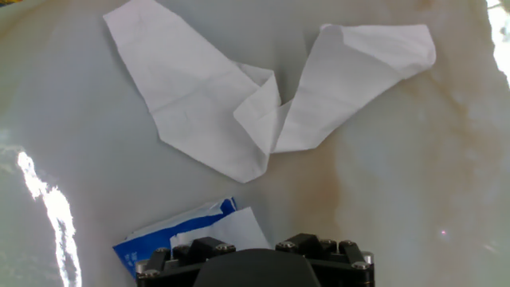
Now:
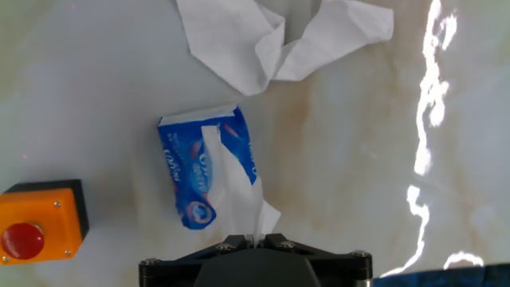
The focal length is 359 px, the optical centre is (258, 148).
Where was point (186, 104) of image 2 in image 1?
[163, 208]
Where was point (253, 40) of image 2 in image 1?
[233, 106]
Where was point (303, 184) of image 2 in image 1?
out of view
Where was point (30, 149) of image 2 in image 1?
out of view
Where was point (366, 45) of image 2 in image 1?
[401, 80]
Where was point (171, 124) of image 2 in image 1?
[131, 240]
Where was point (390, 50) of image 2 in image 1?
[443, 79]
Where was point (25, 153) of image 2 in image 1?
out of view
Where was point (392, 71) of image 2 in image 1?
[455, 108]
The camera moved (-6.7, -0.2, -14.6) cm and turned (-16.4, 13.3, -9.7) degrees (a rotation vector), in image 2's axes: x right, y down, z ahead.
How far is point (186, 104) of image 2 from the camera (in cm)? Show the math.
Same point in image 1: (163, 208)
Lens distortion: small
Corrected for the turn = (163, 208) rotated by (16.4, -13.3, 9.7) degrees = (65, 79)
Shift in x = 65 - 186 = -121 px
Pixels from centre = 65 - 258 = -193 px
Depth = (focal length × move right - pixels from centre × move ahead) / shift = (359 × (-6.7) - (-193) × (-14.6)) / (-121) = (-2405.3 - 2817.8) / (-121) = -5223.1 / (-121) = 43.2 cm
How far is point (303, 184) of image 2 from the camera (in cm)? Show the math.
Same point in image 1: out of view, so can't triangulate
Estimated depth ≈ 48.9 cm
